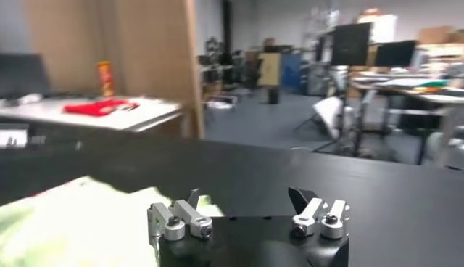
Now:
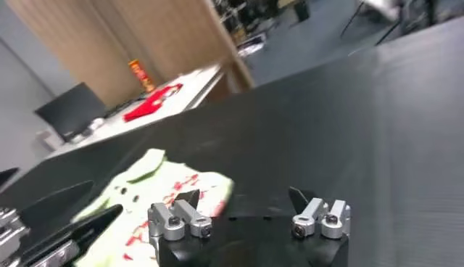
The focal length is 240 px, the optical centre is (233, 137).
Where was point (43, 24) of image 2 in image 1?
out of view
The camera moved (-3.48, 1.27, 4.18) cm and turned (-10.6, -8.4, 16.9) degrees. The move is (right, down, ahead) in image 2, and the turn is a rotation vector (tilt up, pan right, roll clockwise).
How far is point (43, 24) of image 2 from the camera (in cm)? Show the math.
Match in image 1: out of view, so can't triangulate
Depth by eye ≈ 152.4 cm
